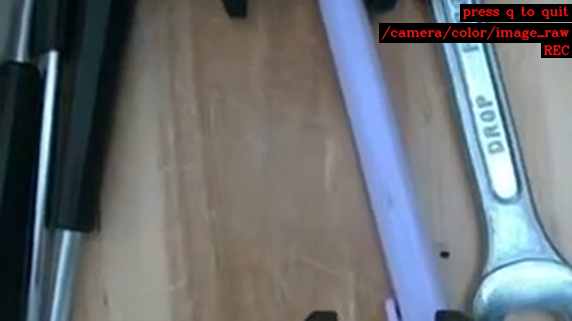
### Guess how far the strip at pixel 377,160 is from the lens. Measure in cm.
13.0 cm

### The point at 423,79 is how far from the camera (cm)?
13.8 cm

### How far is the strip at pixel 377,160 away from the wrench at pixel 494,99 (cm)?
2.8 cm

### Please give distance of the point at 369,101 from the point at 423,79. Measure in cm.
1.5 cm

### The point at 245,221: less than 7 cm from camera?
no

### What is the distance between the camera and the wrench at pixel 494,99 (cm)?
13.3 cm

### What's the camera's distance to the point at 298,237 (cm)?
13.2 cm

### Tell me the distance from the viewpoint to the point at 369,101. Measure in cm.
13.2 cm

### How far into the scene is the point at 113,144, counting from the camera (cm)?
13.7 cm

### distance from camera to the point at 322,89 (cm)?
13.8 cm

